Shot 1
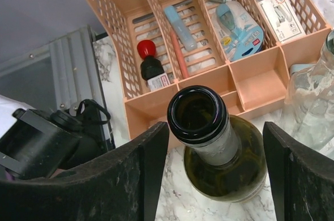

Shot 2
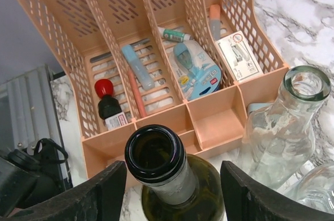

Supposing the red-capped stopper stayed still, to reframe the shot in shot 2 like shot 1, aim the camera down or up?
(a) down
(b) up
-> a
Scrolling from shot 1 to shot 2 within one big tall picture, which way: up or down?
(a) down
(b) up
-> b
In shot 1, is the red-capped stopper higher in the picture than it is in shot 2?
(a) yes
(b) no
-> a
